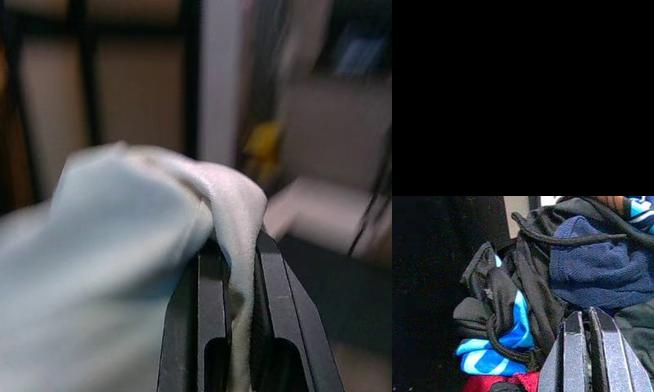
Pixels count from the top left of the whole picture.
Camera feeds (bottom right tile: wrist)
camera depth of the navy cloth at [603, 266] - 18.1 cm
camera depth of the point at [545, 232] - 20.3 cm
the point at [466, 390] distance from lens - 20.4 cm
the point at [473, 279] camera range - 22.0 cm
